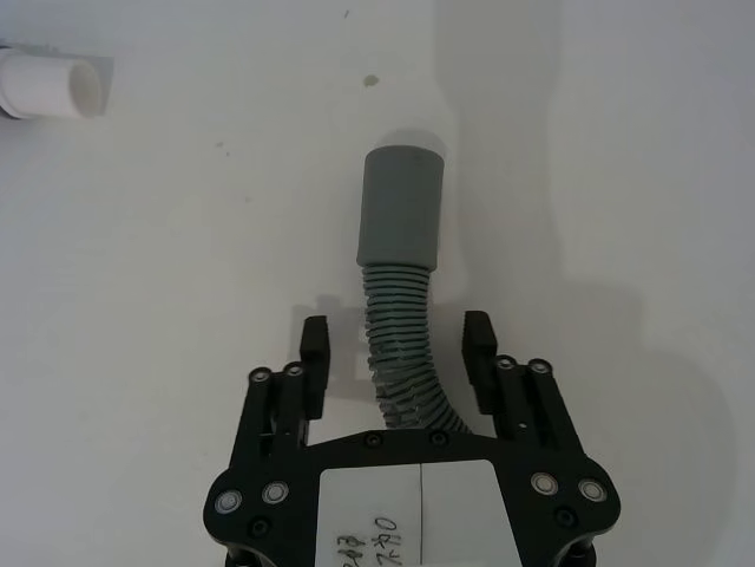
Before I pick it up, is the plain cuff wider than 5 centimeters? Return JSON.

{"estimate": false}

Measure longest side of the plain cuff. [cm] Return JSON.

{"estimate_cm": 4}

